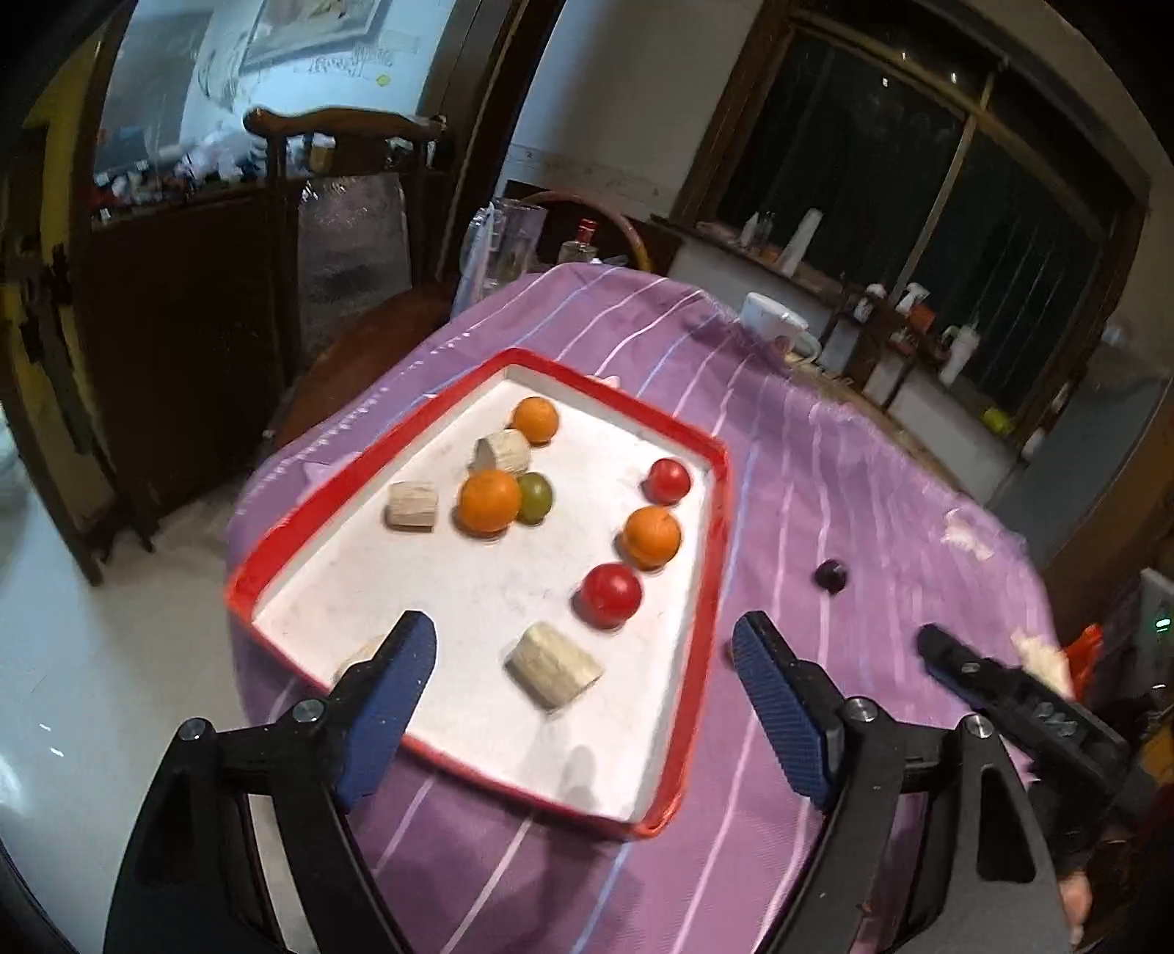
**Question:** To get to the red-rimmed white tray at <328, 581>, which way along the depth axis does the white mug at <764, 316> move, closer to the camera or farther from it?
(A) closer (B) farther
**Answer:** (A)

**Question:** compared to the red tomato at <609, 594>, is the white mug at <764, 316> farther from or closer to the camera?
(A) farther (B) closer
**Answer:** (A)

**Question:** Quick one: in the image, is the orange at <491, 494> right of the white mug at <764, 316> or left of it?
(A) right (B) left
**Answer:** (B)

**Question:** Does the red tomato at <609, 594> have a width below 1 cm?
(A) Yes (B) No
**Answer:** (B)

